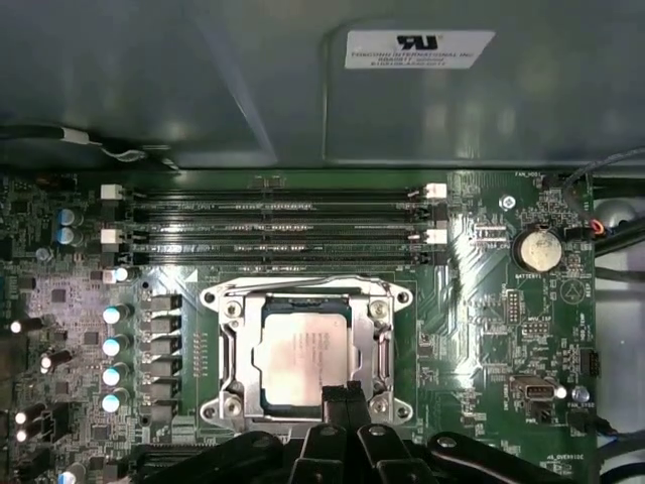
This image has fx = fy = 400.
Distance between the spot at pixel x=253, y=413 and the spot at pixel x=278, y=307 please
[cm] From the spot at pixel x=253, y=413 to the spot at pixel x=278, y=307 it is 5.1 cm.
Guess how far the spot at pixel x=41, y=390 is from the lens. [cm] The spot at pixel x=41, y=390 appears at a camera distance of 19.3 cm.
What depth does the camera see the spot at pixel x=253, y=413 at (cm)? The spot at pixel x=253, y=413 sits 18.8 cm from the camera.
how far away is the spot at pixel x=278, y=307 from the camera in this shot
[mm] In this image, the depth of the spot at pixel x=278, y=307 is roughly 192 mm.
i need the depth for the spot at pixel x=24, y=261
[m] From the lens, the spot at pixel x=24, y=261 is about 0.195 m away.
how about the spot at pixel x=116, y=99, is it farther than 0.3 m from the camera no
